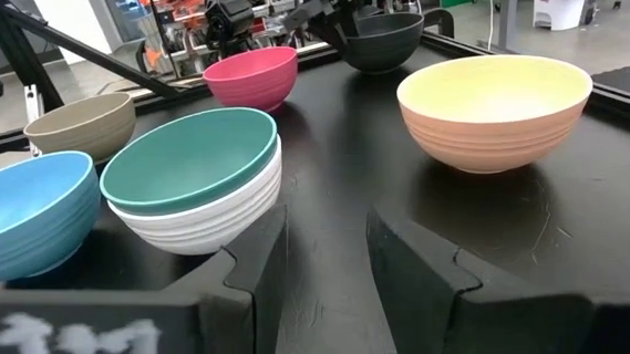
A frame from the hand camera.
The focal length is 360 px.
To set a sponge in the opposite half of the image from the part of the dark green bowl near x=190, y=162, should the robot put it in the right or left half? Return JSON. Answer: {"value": "right"}
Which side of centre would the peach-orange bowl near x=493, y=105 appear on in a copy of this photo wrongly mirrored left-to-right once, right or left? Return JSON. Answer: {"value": "left"}
